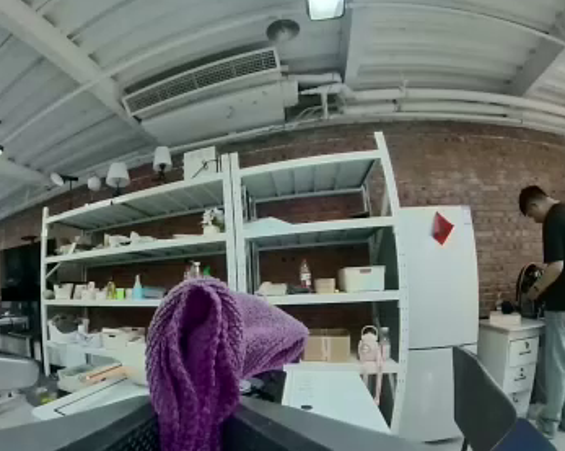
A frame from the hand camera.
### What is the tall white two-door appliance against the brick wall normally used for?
Keeping food and drinks cold

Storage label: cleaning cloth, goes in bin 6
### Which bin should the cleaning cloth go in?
The cleaning cloth should go in bin 6.

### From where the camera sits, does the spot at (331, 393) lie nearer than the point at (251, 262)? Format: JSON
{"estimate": true}

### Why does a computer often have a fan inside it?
A fan moves air through the computer to keep its parts from overheating.

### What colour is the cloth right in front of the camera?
Purple

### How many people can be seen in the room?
One person

